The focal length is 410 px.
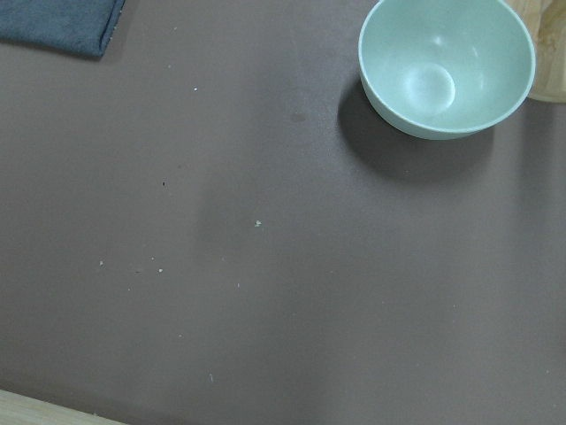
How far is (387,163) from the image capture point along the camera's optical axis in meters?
0.351

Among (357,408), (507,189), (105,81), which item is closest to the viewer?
(357,408)

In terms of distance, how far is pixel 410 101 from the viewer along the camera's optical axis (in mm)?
356

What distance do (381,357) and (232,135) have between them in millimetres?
221

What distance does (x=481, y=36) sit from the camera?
341 mm

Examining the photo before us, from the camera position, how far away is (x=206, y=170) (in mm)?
355

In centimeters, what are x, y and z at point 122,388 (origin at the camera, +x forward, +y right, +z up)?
(31.6, -12.5, -13.7)

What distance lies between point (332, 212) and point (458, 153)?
0.398 feet

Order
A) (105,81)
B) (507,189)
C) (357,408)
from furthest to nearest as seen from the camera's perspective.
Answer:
(105,81)
(507,189)
(357,408)

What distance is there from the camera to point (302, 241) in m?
0.338

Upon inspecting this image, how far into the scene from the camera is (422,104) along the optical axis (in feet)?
1.168

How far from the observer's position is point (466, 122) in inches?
13.20

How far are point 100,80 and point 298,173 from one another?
0.203m

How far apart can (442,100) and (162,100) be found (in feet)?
0.816

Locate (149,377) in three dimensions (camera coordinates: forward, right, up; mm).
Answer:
(318, -105, -129)

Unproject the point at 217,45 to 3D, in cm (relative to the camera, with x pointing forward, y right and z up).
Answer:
(38.2, -6.3, 15.4)

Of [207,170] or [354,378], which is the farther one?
[207,170]

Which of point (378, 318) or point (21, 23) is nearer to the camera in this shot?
point (378, 318)

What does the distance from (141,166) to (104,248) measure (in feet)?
0.248

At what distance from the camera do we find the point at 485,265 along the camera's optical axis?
32.9 cm

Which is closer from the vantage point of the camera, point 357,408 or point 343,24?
point 357,408

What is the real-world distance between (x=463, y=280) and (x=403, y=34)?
0.213m

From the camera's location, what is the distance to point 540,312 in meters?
0.320
